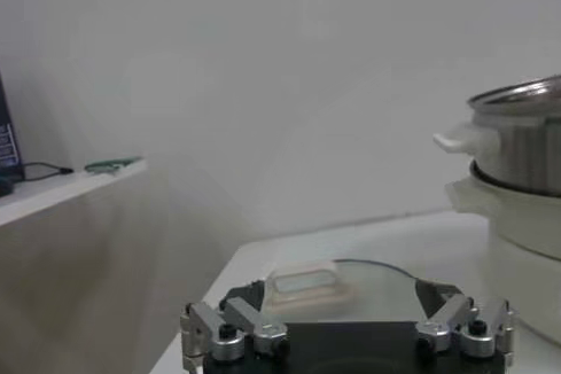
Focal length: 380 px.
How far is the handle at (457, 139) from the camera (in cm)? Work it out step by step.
Physical span: about 6.0 cm
Edge pixels: (434, 139), (499, 139)
Span in the image = 499 - 434 = 65 px
Depth = focal length * physical span / span in the image = 380 * 6.0 / 65 = 35.1 cm
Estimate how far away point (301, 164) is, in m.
0.722
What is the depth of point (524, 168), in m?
0.305
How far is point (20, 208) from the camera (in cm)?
41.6
